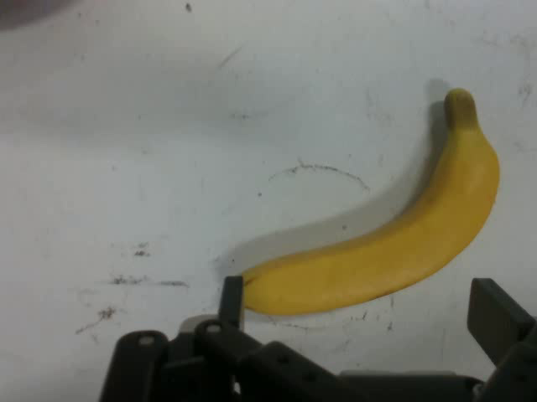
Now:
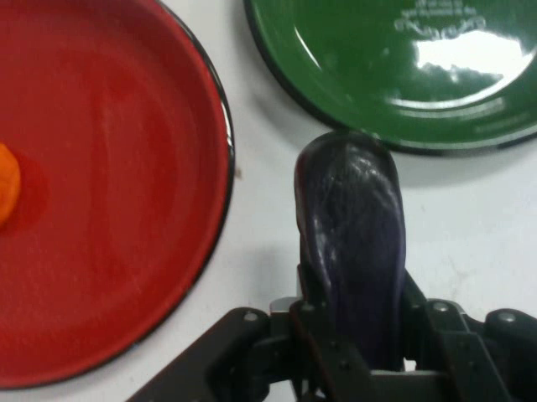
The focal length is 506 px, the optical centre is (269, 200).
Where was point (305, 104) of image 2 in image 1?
out of view
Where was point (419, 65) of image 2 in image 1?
out of view
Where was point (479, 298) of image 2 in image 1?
out of view
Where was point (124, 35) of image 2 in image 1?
out of view
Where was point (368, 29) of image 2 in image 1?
out of view
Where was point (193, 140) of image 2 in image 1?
out of view
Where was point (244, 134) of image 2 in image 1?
out of view
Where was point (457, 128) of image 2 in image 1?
out of view
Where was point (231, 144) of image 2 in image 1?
out of view
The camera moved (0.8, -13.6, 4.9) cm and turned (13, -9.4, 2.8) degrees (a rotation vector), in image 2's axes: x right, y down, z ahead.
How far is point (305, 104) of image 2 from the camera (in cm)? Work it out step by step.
Same point in image 1: out of view, so can't triangulate
Estimated depth ≈ 27.5 cm
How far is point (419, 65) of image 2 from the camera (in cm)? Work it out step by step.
Same point in image 1: out of view, so can't triangulate
Estimated depth ≈ 30.3 cm
